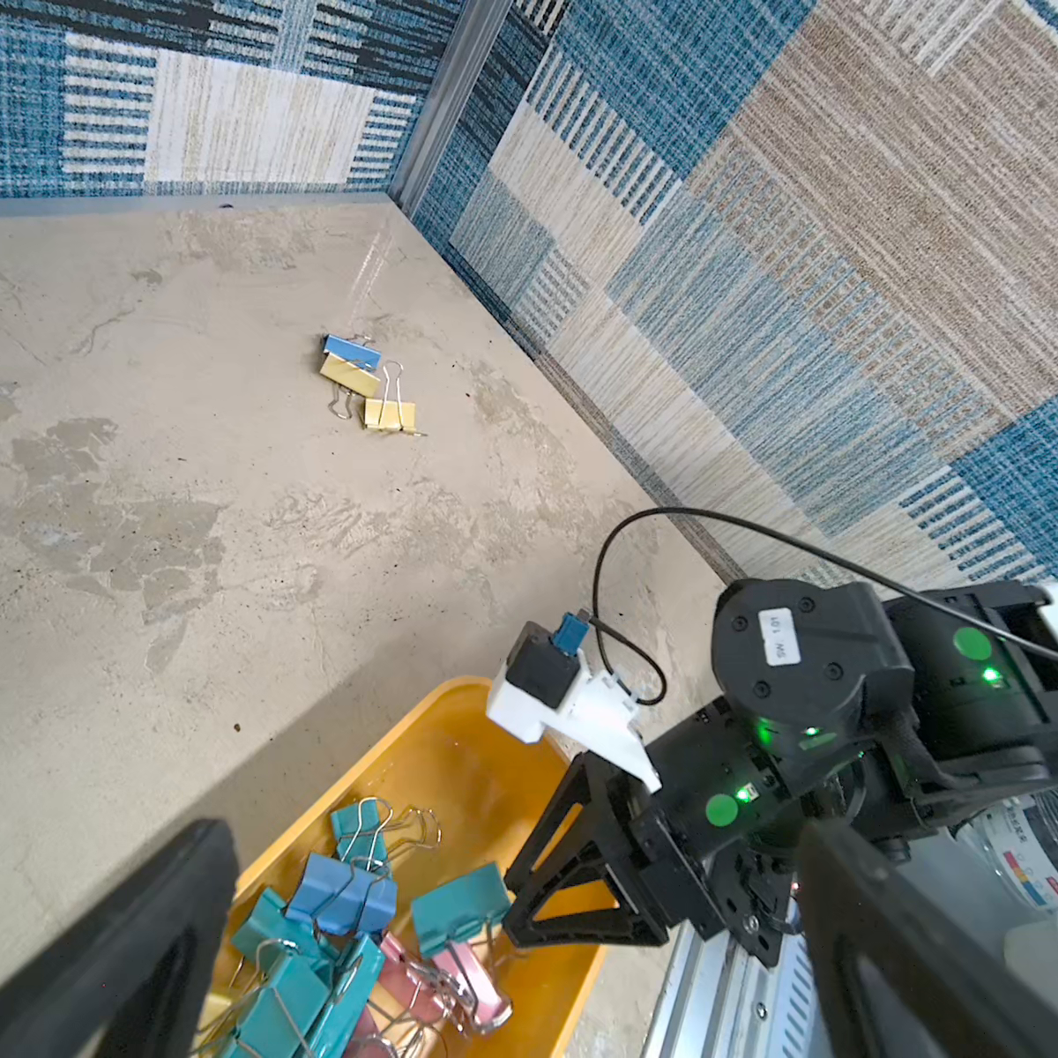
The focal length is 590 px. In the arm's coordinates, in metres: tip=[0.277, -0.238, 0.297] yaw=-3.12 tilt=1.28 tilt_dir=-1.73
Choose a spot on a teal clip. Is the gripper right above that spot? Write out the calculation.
Teal clip: pixel (465, 905)
Spot straight below the gripper: (205, 1017)
Offset right in the picture ≈ 0.107 m
Offset up in the picture ≈ 0.045 m
Picture right, in the arm's axes = (cos(yaw), sin(yaw)) = (cos(-3.12), sin(-3.12)) = (-1.000, -0.022)
Picture up, in the arm's axes = (-sin(yaw), cos(yaw)) = (0.022, -1.000)
Move = offset right · picture right + offset up · picture up = 0.107 · (-1.000, -0.022) + 0.045 · (0.022, -1.000) = (-0.106, -0.047) m
New position = tip + move = (0.277, -0.238) + (-0.106, -0.047) = (0.171, -0.285) m
Distance to move = √((-0.106)² + (-0.047)²) = 0.116 m
Lined up (within 0.02 m)? 0.116 ≥ 0.02, so no
